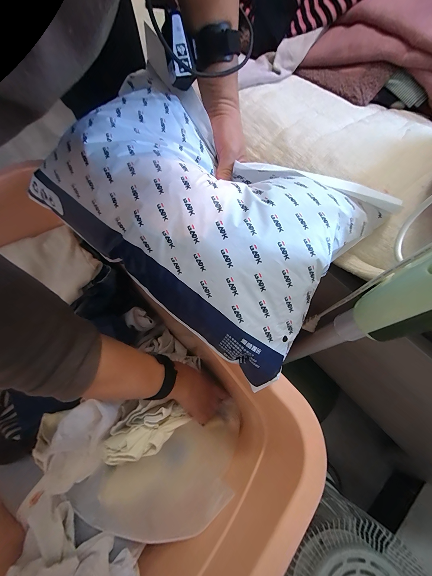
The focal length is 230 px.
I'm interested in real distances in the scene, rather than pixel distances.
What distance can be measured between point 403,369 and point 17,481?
0.730 meters

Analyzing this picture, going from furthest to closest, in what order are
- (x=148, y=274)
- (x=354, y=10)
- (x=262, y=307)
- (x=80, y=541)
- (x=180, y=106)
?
(x=354, y=10), (x=80, y=541), (x=180, y=106), (x=148, y=274), (x=262, y=307)

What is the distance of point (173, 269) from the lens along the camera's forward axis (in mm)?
252

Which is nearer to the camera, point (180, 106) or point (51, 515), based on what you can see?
point (180, 106)

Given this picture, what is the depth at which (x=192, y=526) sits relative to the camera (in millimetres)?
326

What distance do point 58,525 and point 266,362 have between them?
0.447m

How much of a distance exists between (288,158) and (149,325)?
1.551 feet

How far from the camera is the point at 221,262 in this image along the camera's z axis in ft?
0.758

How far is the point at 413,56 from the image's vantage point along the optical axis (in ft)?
1.316

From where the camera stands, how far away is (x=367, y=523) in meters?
0.362

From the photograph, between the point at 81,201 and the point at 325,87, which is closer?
the point at 81,201

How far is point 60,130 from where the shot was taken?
119.9 centimetres

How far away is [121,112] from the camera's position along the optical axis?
11.79 inches

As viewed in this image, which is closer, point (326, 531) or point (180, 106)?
point (180, 106)

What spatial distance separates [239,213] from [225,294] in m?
0.084

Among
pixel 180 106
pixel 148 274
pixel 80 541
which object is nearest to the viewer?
pixel 148 274

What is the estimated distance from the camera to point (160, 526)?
33.7 centimetres

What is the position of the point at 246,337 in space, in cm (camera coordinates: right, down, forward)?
(3.2, 5.2, 24.0)

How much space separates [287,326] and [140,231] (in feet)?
0.627

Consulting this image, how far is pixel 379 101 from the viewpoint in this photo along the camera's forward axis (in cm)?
44.6

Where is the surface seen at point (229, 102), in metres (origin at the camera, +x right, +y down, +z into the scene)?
(0.019, -0.268, 0.331)

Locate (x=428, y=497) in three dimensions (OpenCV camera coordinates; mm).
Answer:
(473, 467, 511)

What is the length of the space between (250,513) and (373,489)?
43.4cm
